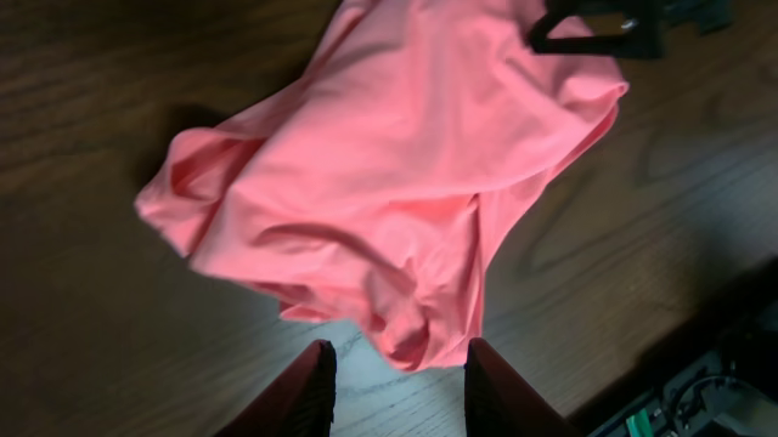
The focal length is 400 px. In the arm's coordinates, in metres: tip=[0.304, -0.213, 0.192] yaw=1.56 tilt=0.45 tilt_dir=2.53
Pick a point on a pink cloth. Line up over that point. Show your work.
Pink cloth: pixel (342, 202)
Spot straight below the gripper: (321, 249)
Gap right in the picture ≈ 0.014 m
Gap up in the picture ≈ 0.030 m
Picture right, in the arm's axes = (cos(yaw), sin(yaw)) = (cos(1.56), sin(1.56)) = (0.011, 1.000)
Picture up, in the arm's axes = (-sin(yaw), cos(yaw)) = (-1.000, 0.011)
Move = gap right * picture right + gap up * picture up = 0.014 * (0.011, 1.000) + 0.030 * (-1.000, 0.011) = (-0.030, 0.014) m
Goal = tip + move = (0.304, -0.213) + (-0.030, 0.014) = (0.274, -0.199) m
Distance to move = sqrt((-0.030)^2 + 0.014^2) = 0.033 m
Already lined up (within 0.02 m)? 0.033 >= 0.02, so no
